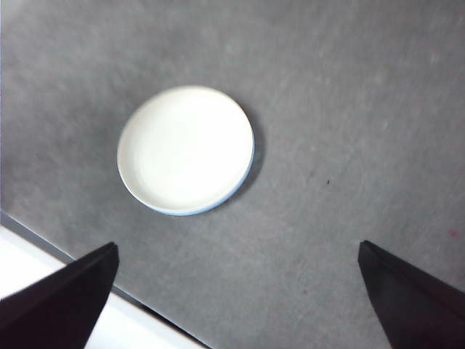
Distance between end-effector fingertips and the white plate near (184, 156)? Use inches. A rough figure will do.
15 inches
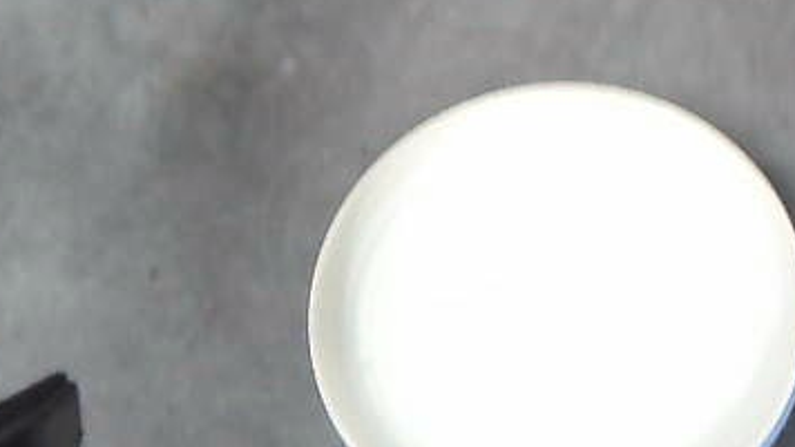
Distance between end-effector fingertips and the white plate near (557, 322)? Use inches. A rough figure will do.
12 inches
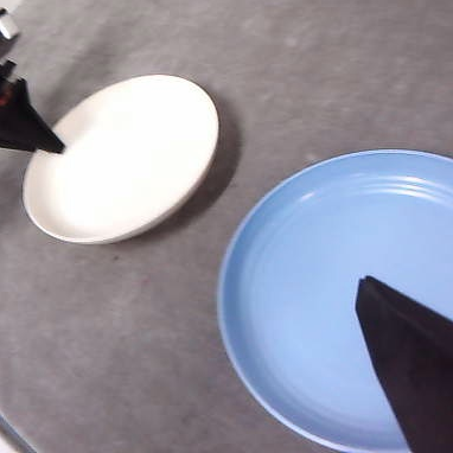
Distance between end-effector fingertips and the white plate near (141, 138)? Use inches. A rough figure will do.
16 inches
